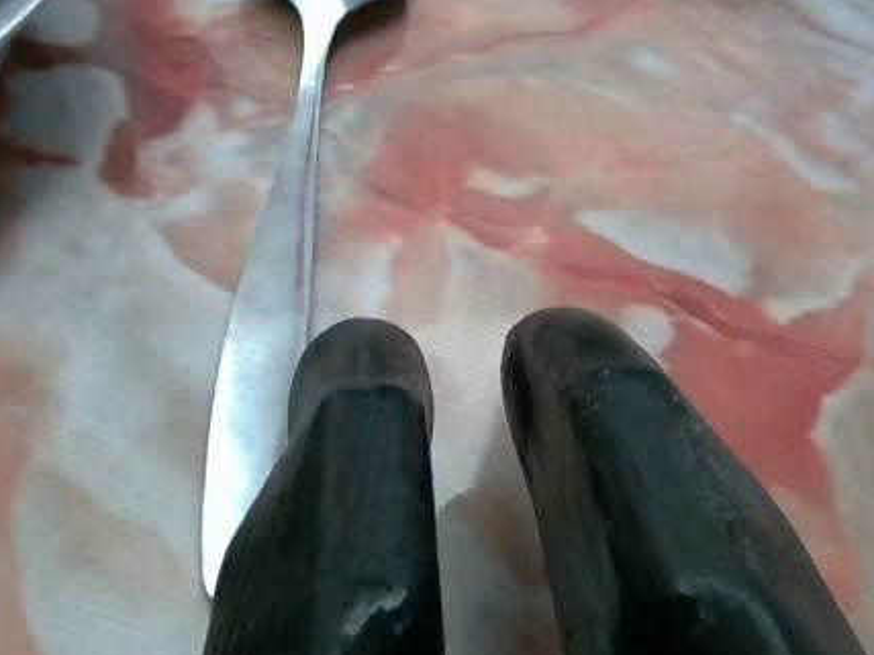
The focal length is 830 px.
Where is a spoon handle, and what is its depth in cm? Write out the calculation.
Location: (266, 339)
Opposite edges: (235, 297), (309, 313)
Size in the image = √((309 - 235)² + (313 - 297)²) = 76 px
Physical size ≈ 1.2 cm
Distance = focal length × physical size / size in the image = 830 × 1.2 / 76 = 13.1 cm
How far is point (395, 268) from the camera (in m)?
0.140
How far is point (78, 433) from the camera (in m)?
0.113
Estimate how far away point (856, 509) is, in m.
0.122
